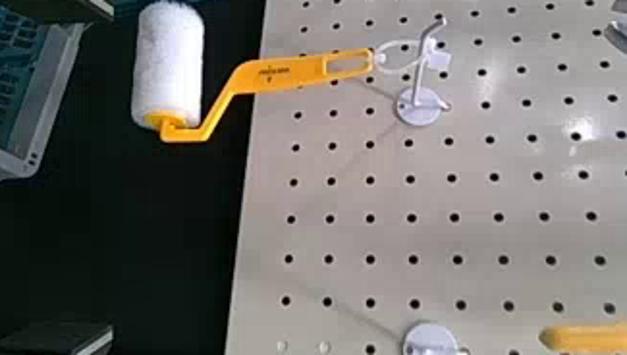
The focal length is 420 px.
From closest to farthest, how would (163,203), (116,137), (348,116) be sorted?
1. (348,116)
2. (163,203)
3. (116,137)

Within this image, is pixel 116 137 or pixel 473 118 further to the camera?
pixel 116 137

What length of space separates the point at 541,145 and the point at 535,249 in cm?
7.5

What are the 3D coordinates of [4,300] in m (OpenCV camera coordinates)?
(-0.262, 0.104, 0.353)

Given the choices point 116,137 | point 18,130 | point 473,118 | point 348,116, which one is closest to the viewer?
point 18,130

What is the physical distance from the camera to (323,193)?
0.31m

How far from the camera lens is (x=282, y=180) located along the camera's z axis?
32.0 cm

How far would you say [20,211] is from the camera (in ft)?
1.25

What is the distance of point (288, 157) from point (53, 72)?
17.3 centimetres

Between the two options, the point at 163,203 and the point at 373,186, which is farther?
the point at 163,203

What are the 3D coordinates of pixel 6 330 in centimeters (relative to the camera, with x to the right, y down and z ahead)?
(-25.3, 12.7, 34.3)

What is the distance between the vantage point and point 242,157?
14.17 inches

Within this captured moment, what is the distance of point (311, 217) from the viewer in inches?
12.04

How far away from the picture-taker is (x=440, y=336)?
0.849 ft

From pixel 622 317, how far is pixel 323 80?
23.1 centimetres

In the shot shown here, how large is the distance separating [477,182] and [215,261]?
0.21 metres

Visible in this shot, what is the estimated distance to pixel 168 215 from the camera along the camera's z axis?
35.3cm

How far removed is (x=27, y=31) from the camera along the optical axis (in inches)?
12.17

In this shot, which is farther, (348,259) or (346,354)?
(348,259)

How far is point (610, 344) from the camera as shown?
173mm

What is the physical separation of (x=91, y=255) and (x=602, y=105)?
41.6 centimetres

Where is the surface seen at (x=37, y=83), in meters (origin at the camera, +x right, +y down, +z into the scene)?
(-0.185, -0.063, 0.279)

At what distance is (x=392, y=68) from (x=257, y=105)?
0.12 metres
